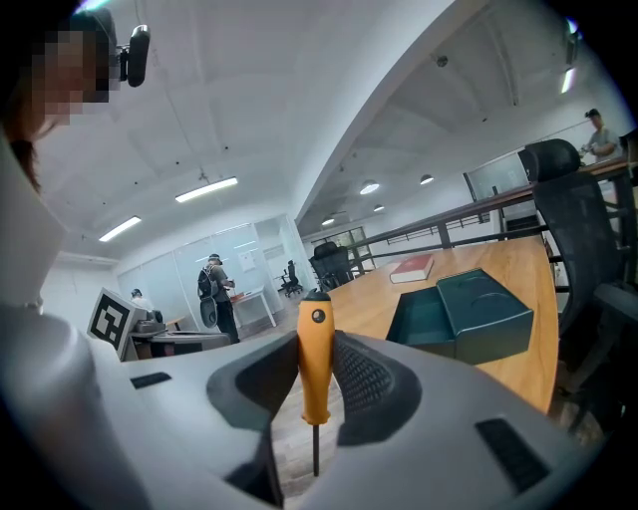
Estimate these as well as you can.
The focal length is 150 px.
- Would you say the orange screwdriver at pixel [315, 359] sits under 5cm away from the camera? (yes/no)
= No
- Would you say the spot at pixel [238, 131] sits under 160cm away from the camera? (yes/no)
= No
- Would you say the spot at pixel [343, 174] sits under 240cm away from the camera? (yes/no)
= No
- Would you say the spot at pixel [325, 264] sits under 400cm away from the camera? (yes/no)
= Yes
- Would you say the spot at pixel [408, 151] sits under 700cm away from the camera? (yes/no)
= Yes
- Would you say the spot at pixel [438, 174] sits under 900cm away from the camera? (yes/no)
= Yes
